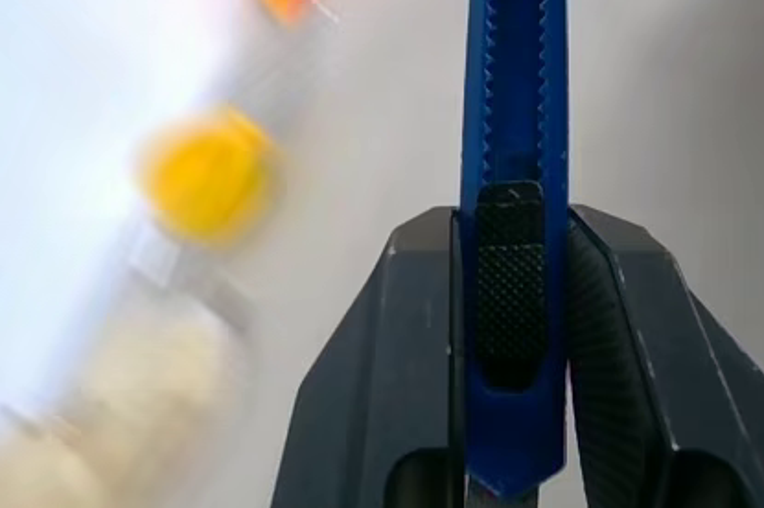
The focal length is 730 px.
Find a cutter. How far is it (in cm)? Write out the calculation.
Position in the image: (516, 89)
Edge pixels: (463, 129), (568, 131)
Size in pixels = √((568 - 463)² + (131 - 129)²) = 105 px
Actual size ≈ 1.4 cm
Depth = focal length × actual size / size in pixels = 730 × 1.4 / 105 = 9.7 cm
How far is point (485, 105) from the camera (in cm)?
9.8
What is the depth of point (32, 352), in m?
0.533
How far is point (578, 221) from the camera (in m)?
0.089
